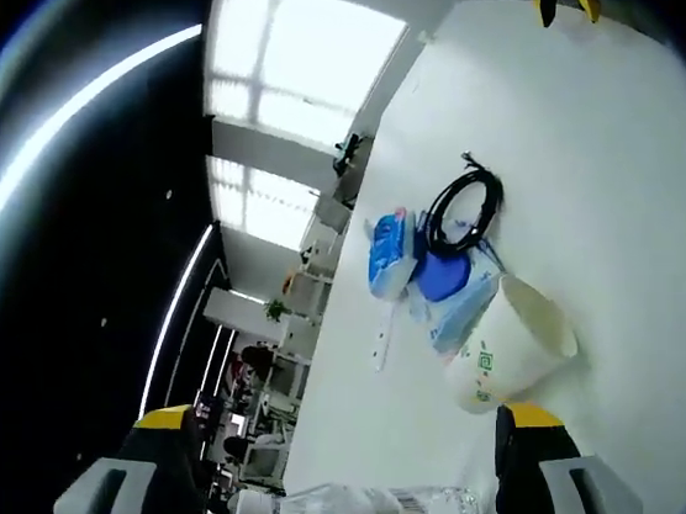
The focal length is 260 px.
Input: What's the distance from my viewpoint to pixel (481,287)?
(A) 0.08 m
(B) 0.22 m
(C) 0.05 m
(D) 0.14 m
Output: B
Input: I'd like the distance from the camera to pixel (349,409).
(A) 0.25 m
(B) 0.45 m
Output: B
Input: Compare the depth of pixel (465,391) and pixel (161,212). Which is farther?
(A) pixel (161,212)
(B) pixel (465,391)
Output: A
